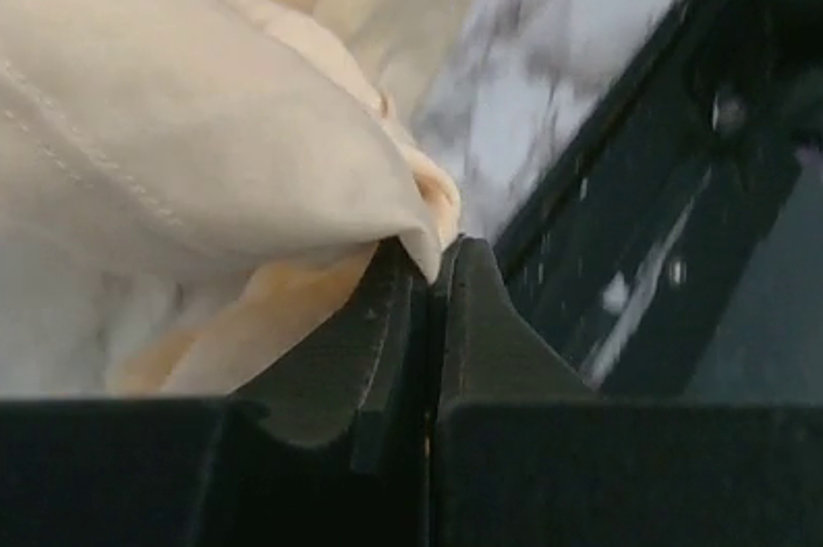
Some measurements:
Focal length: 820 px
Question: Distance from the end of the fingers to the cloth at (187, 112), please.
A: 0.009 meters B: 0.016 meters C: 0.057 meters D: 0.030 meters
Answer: C

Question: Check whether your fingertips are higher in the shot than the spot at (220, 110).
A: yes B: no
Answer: B

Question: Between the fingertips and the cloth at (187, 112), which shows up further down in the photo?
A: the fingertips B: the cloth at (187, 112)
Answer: A

